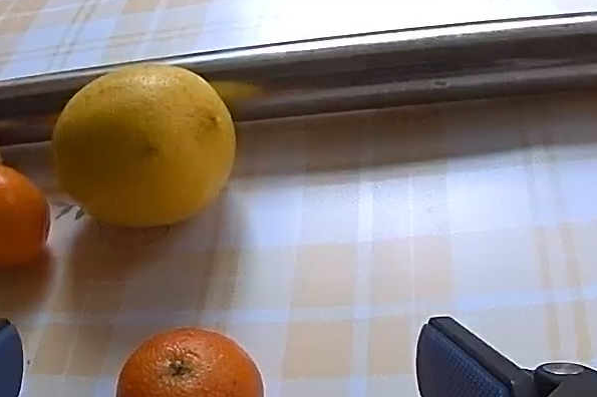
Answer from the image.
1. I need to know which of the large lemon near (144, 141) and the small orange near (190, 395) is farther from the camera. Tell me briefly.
Looks like the large lemon.
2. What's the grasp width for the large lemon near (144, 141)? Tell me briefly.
Close to 6.1 centimetres.
